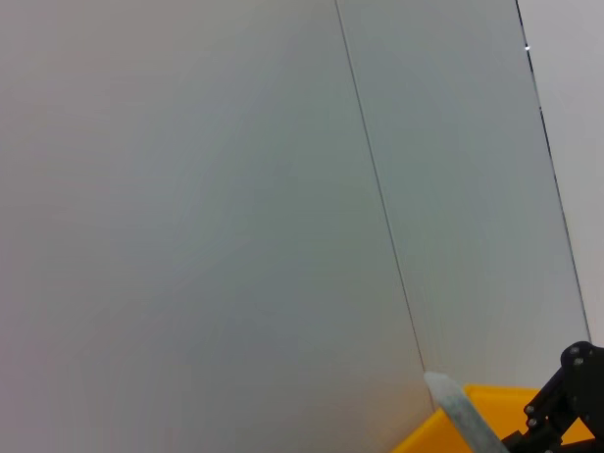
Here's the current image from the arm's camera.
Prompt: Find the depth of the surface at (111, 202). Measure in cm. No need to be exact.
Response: about 32 cm

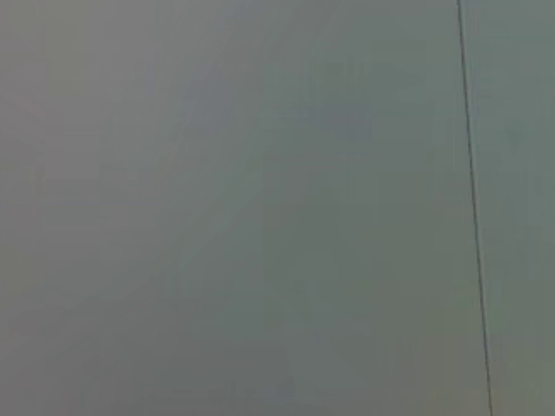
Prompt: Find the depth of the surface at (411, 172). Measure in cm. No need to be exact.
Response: about 48 cm

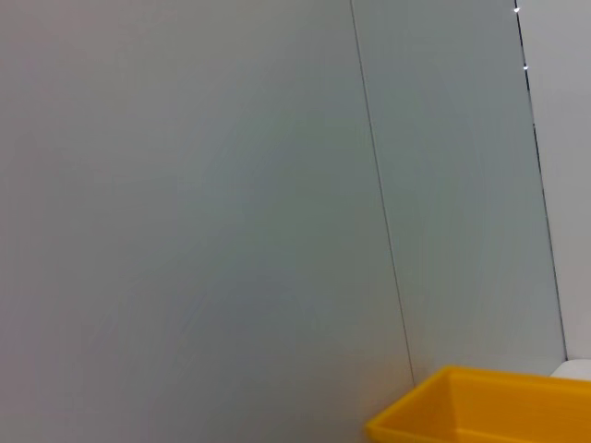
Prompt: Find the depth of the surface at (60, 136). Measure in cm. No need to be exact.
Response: about 30 cm

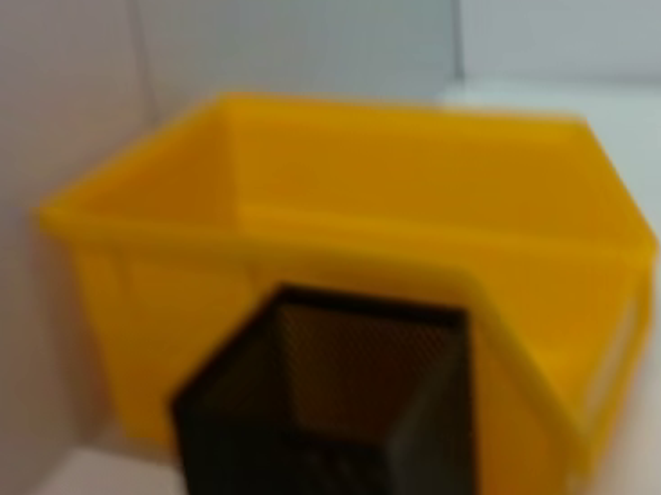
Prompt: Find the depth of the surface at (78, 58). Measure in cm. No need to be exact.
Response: about 46 cm

